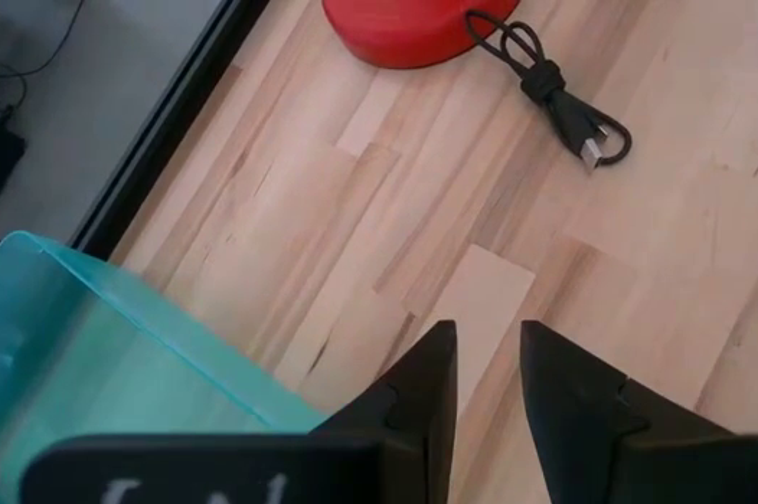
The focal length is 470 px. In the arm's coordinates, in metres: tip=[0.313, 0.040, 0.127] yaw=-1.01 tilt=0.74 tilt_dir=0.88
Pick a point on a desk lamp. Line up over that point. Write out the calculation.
Desk lamp: pixel (409, 30)
Spot straight below the gripper: (546, 391)
Error right in the picture ≈ -0.064 m
Error up in the picture ≈ 0.212 m
Picture right, in the arm's axes = (cos(yaw), sin(yaw)) = (cos(-1.01), sin(-1.01)) = (0.532, -0.847)
Picture up, in the arm's axes = (-sin(yaw), cos(yaw)) = (0.847, 0.532)
Move = error right × picture right + error up × picture up = -0.064 × (0.532, -0.847) + 0.212 × (0.847, 0.532) = (0.146, 0.167) m
New position = tip + move = (0.313, 0.040) + (0.146, 0.167) = (0.459, 0.207) m
Length of the move = √(0.146² + 0.167²) = 0.222 m
Already lined up (within 0.02 m)? 0.222 ≥ 0.02, so no
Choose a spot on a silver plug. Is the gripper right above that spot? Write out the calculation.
Silver plug: pixel (554, 92)
Spot straight below the gripper: (546, 391)
Error right in the picture ≈ 0.018 m
Error up in the picture ≈ 0.159 m
Picture right, in the arm's axes = (cos(yaw), sin(yaw)) = (cos(-1.01), sin(-1.01)) = (0.532, -0.847)
Picture up, in the arm's axes = (-sin(yaw), cos(yaw)) = (0.847, 0.532)
Move = error right × picture right + error up × picture up = 0.018 × (0.532, -0.847) + 0.159 × (0.847, 0.532) = (0.144, 0.069) m
New position = tip + move = (0.313, 0.040) + (0.144, 0.069) = (0.457, 0.109) m
Length of the move = √(0.144² + 0.069²) = 0.160 m
Lined up (within 0.02 m)? 0.160 ≥ 0.02, so no
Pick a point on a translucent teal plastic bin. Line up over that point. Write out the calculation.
Translucent teal plastic bin: pixel (85, 346)
Spot straight below the gripper: (546, 391)
Error right in the picture ≈ -0.323 m
Error up in the picture ≈ 0.038 m
Picture right, in the arm's axes = (cos(yaw), sin(yaw)) = (cos(-1.01), sin(-1.01)) = (0.532, -0.847)
Picture up, in the arm's axes = (-sin(yaw), cos(yaw)) = (0.847, 0.532)
Move = error right × picture right + error up × picture up = -0.323 × (0.532, -0.847) + 0.038 × (0.847, 0.532) = (-0.140, 0.294) m
New position = tip + move = (0.313, 0.040) + (-0.140, 0.294) = (0.173, 0.334) m
Length of the move = √((-0.140)² + 0.294²) = 0.326 m
Already lined up (within 0.02 m)? 0.326 ≥ 0.02, so no
